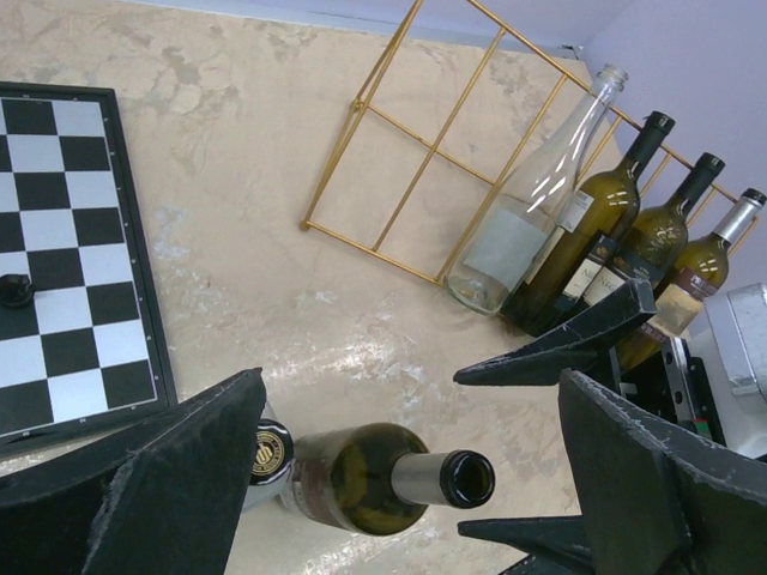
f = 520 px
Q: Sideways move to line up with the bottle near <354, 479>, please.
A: 45 millimeters left.
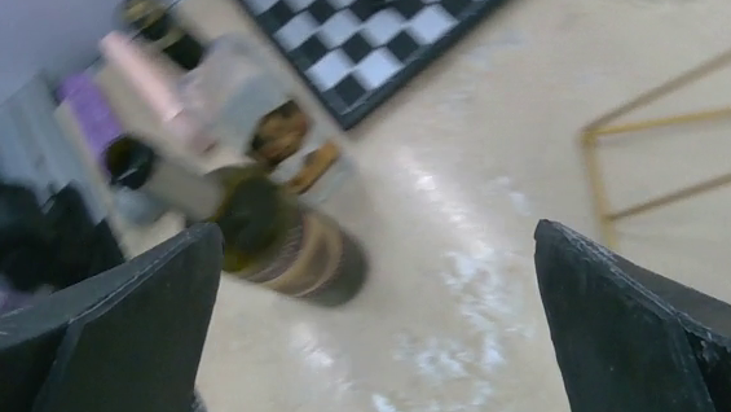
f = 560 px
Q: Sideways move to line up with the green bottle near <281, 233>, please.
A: 61 millimeters left.
